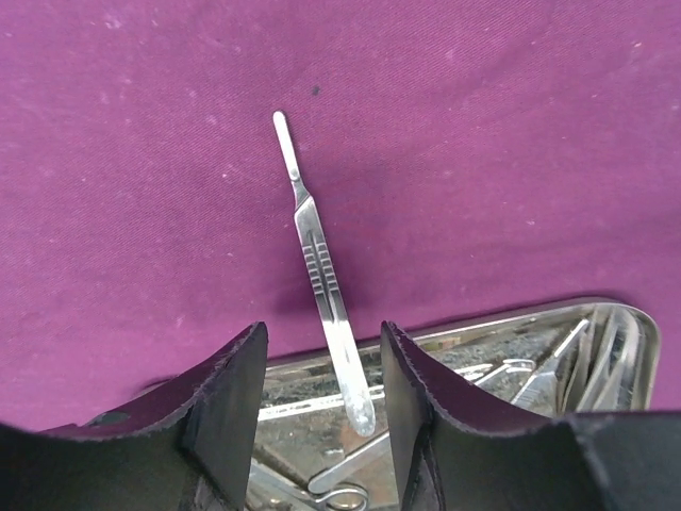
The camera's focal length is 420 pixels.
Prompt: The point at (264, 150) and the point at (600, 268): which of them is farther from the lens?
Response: the point at (600, 268)

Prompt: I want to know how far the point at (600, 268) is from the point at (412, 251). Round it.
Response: 3 in

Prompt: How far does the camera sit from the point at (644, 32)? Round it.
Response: 5 in

